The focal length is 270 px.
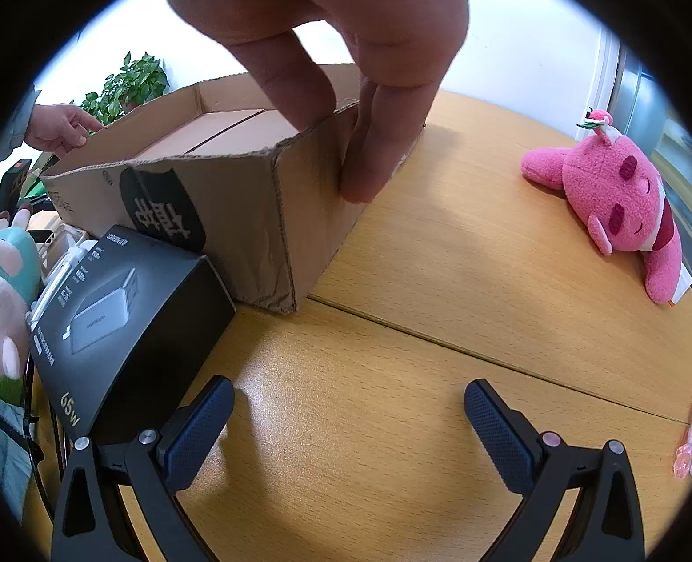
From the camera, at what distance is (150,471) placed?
4.4cm

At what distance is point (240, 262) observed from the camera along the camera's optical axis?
11.3 centimetres

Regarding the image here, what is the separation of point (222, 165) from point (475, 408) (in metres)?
0.13

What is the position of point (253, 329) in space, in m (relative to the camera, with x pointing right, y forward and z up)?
(-0.046, 0.129, -0.024)

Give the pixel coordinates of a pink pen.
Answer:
(690, 439)

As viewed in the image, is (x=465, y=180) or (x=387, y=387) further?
(x=465, y=180)

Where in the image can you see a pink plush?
[622,204]

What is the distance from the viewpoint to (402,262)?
0.15 metres

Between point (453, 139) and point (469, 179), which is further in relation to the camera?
point (453, 139)

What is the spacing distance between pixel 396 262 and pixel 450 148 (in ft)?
0.67

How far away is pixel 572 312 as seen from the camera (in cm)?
12.7

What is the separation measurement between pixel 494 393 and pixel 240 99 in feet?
1.55

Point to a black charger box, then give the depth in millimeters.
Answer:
(119, 319), 86 millimeters

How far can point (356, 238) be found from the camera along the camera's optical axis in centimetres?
16.8

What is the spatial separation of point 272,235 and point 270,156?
31 mm

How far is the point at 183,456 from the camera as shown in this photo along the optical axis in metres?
0.06

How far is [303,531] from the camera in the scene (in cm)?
7.0

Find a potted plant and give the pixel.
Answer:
(128, 86)

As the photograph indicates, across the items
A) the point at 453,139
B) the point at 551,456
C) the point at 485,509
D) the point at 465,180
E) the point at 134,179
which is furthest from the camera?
the point at 453,139

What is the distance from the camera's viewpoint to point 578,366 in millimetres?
105

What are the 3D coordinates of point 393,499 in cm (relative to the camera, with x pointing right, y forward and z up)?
(1.8, 7.8, -8.2)
